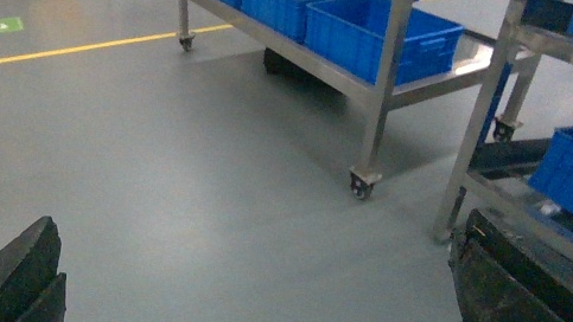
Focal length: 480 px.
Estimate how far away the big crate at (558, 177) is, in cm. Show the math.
Real span: about 19.0 cm
Opposite edges: (558, 129), (558, 204)
Apparent span = 204 - 129 = 75 px
Distance from the camera = focal length * real span / apparent span = 480 * 19.0 / 75 = 121.6 cm
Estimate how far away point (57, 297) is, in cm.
9.6
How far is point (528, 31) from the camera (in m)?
1.083
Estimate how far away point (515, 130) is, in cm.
205.0
